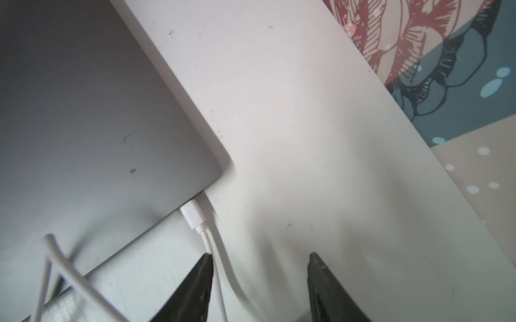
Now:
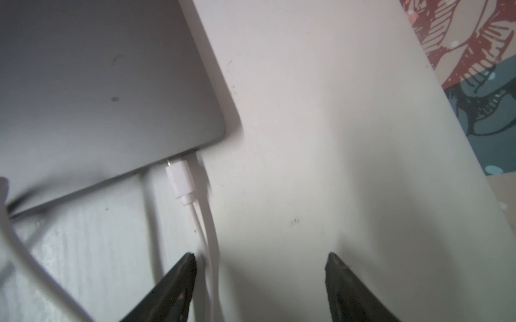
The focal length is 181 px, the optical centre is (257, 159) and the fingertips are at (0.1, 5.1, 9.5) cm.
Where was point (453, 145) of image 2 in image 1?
[401, 131]
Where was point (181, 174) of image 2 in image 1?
[193, 210]
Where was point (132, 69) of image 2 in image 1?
[139, 143]
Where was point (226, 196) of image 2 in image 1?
[232, 220]
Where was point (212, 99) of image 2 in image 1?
[205, 149]
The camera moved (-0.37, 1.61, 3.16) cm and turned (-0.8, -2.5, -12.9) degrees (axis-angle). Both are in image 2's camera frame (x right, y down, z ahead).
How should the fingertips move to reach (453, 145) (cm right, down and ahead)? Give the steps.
Same point in image 1: (401, 131)
Lens distortion: small
Corrected for the turn = (401, 131) rotated by (0.8, 2.5, 12.9) degrees = (418, 162)
Shift in x = 418 - 453 = -35 px
Pixels from centre = 418 - 257 = 161 px
Depth = (focal length * move right - pixels from centre * move ahead) / shift = (181 * (-0.37) - 161 * 3.16) / (-35) = (-66.97 - 508.76) / (-35) = -575.73 / (-35) = 16.4 cm
Right of the camera = (x - centre x) * depth / focal length = (453 - 257) * 16.4 / 181 = 17.8 cm
Down from the camera = (y - centre y) * depth / focal length = (145 - 159) * 16.4 / 181 = -1.3 cm
Offset = (right, down, depth) - fingertips = (17.8, -1.3, 16.4) - (0.1, 5.1, 9.5) = (17.7, -6.4, 6.9) cm
If I closed now, would that point be between the fingertips? no
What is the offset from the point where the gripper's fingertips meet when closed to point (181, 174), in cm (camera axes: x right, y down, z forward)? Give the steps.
Same point in image 1: (193, 210)
Lens distortion: small, but non-square pixels can throw off triangulation
Depth by eye: about 9.5 cm
Right of the camera = (x - centre x) * depth / focal length = (181 - 257) * 9.5 / 181 = -4.0 cm
Down from the camera = (y - centre y) * depth / focal length = (174 - 159) * 9.5 / 181 = 0.8 cm
Offset = (right, down, depth) - fingertips = (-4.0, 0.8, 9.5) - (0.1, 5.1, 9.5) = (-4.1, -4.3, 0.0) cm
If I closed now, would that point be between the fingertips? no
